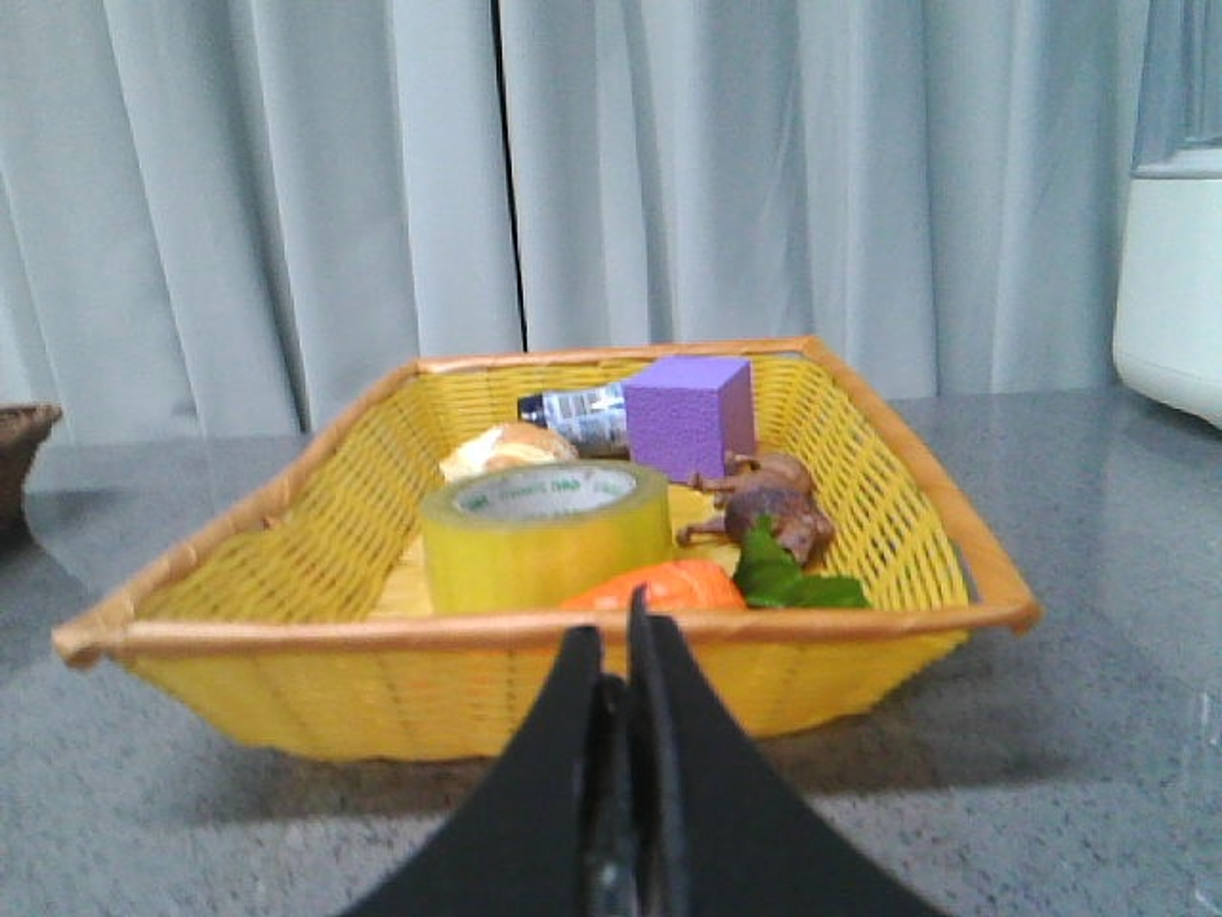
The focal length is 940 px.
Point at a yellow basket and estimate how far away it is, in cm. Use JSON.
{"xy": [247, 661], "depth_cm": 28.5}
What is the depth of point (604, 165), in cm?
74.2
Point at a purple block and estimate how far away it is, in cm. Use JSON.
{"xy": [688, 415], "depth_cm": 53.6}
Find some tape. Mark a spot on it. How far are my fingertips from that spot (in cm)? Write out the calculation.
Where the fingertips would meet: pixel (629, 694), depth: about 11.7 cm
Tape: pixel (545, 530), depth: about 36.7 cm
Forward = object depth - fingertip depth = 36.7 - 11.7 = 25.0 cm
Right of the fingertips: about -2.6 cm
Down from the fingertips: about 0.5 cm
Straight-line distance = sqrt(forward^2 + right^2 + down^2) = sqrt(25.0^2 + (-2.6)^2 + 0.5^2) = 25.1 cm
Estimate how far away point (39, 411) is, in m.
0.610
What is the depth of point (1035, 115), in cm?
69.9
